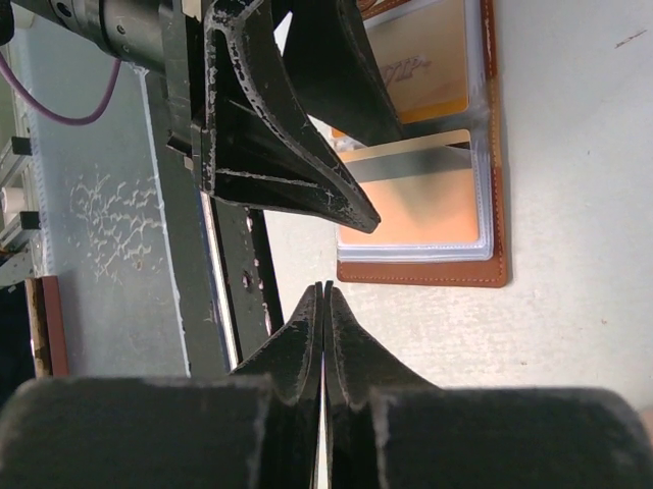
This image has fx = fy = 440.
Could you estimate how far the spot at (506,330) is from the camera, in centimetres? Approximately 21.2 cm
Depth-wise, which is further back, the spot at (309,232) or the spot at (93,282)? The spot at (93,282)
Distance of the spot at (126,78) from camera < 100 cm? Yes
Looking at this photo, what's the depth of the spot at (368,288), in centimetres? Approximately 26.7 cm
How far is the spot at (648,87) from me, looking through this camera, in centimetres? Approximately 17.1 cm
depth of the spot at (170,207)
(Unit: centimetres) Approximately 41.0 cm
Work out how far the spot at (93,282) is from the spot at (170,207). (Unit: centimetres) Approximately 21.7 cm
